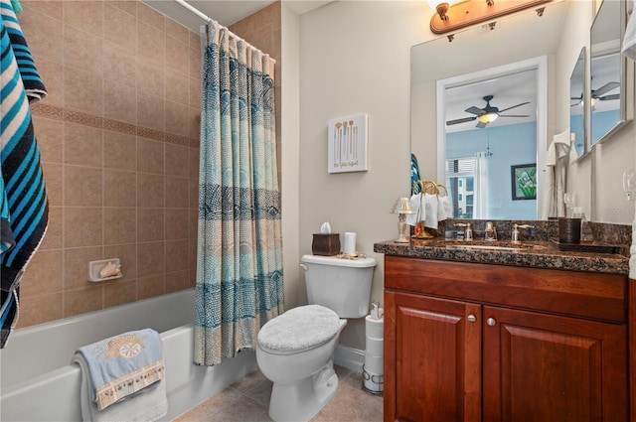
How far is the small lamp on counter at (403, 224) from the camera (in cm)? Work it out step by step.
Opposite edges: (401, 197), (401, 243)
True size ~ 25.1 cm
Size in pixels = 243 - 197 = 46 px
Focal length ~ 310 px
Distance from the camera = focal length * true size / size in pixels = 310 * 25.1 / 46 = 169.2 cm
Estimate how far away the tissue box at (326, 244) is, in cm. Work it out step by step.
Opposite edges: (311, 244), (340, 244)
True size ~ 19.3 cm
Size in pixels = 340 - 311 = 29 px
Distance from the camera = focal length * true size / size in pixels = 310 * 19.3 / 29 = 206.3 cm
